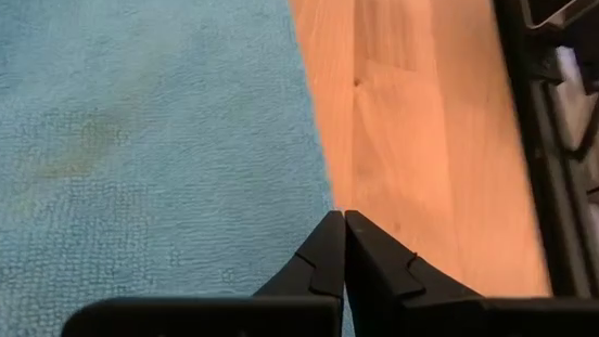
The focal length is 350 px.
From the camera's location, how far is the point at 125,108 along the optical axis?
0.130 meters

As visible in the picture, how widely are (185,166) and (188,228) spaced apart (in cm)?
2.3

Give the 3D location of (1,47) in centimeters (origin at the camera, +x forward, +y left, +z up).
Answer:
(12.8, 10.7, 4.4)

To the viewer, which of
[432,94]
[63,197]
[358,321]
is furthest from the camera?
[432,94]

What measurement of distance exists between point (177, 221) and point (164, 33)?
81mm

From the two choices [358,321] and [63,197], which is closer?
[358,321]

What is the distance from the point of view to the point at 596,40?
6.50 inches

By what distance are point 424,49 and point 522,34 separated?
6.3 centimetres

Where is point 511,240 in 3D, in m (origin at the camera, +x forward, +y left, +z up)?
(0.153, -0.094, -0.032)

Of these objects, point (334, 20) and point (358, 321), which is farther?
point (334, 20)

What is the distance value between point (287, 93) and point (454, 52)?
102 mm

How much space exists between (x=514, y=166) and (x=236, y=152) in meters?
0.135

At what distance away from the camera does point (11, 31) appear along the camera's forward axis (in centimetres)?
13.1

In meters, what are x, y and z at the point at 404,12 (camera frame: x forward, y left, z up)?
(0.191, -0.057, 0.086)

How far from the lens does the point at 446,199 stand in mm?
152

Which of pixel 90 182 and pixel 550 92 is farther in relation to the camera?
pixel 550 92

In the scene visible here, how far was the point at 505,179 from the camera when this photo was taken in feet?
0.540

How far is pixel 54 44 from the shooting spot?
5.24 inches

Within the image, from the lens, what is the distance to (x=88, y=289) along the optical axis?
0.346ft

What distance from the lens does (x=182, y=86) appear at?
0.140 meters

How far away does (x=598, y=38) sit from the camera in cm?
16.5

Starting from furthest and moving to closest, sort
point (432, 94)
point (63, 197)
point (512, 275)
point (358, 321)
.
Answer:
point (432, 94)
point (512, 275)
point (63, 197)
point (358, 321)

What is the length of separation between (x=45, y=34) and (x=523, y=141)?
0.221 metres
